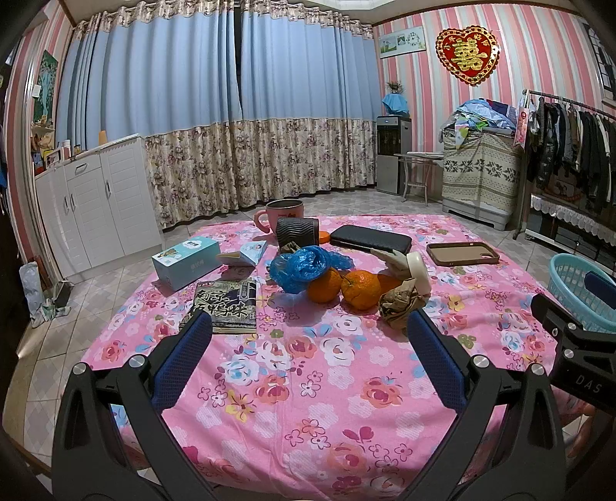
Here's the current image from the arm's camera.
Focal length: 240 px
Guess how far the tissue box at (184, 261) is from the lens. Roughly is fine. ~13 inches
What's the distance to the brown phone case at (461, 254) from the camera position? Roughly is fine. ~15 inches
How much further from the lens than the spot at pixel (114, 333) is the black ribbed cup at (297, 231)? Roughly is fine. ~7 inches
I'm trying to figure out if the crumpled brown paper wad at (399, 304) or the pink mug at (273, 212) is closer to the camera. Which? the crumpled brown paper wad
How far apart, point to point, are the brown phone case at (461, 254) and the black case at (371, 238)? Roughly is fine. ~7 inches
